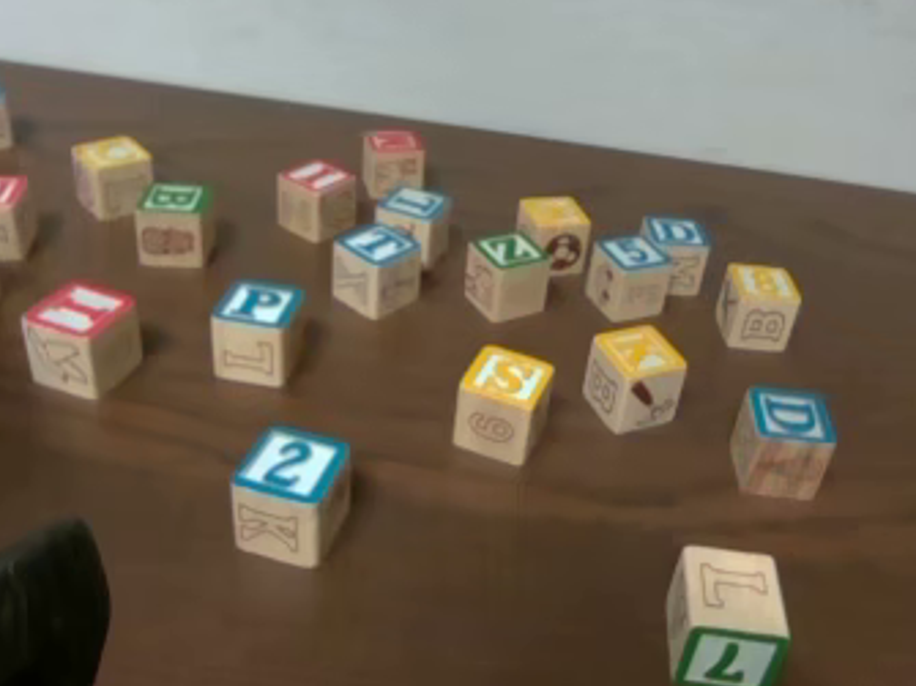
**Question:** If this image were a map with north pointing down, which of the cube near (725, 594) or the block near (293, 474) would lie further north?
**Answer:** the cube

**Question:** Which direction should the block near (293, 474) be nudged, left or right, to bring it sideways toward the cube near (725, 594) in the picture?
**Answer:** right

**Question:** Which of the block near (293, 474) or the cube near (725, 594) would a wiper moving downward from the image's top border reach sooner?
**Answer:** the block

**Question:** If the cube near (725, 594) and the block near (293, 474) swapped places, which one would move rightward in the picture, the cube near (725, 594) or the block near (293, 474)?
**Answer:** the block

